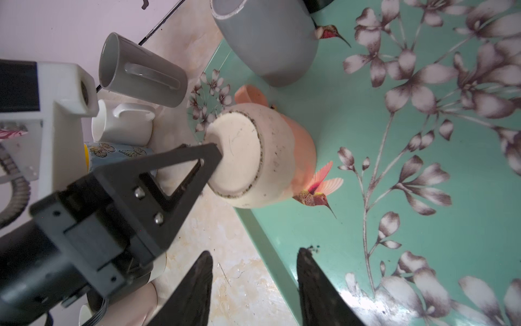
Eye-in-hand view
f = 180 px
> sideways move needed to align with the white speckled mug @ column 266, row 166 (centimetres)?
1.2 centimetres right, approximately.
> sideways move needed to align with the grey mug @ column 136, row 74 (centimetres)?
16.2 centimetres left, approximately.
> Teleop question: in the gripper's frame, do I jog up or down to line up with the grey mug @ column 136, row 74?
It's up.
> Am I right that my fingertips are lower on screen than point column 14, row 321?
No.
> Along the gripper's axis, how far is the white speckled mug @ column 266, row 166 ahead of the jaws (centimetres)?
5.4 centimetres more.
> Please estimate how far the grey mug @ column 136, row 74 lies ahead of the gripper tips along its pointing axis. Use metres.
Roughly 0.221 metres.
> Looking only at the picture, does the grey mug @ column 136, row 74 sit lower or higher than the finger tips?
The grey mug @ column 136, row 74 is higher in the picture.
